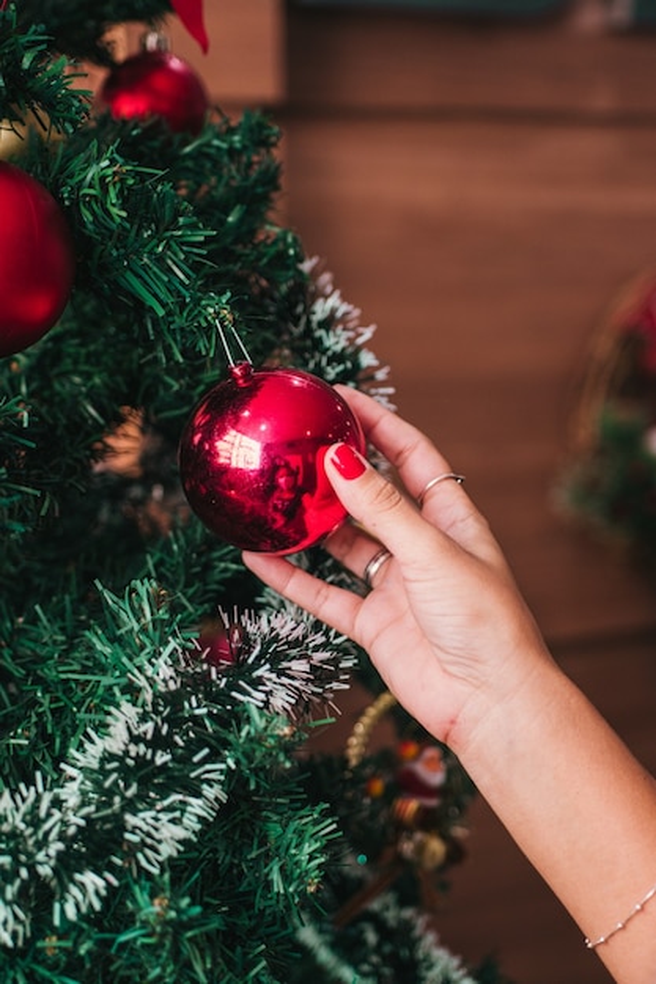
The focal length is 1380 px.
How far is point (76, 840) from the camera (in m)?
0.490
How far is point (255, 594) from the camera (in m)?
0.641
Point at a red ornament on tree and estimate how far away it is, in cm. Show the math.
Location: (266, 458)
Edges: (254, 549), (279, 368)
Apparent size = √((279 − 254)² + (549 − 368)²) = 183 px
Actual size ≈ 7.1 cm
Depth = focal length × actual size / apparent size = 1380 × 7.1 / 183 = 53.5 cm
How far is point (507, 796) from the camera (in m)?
0.600
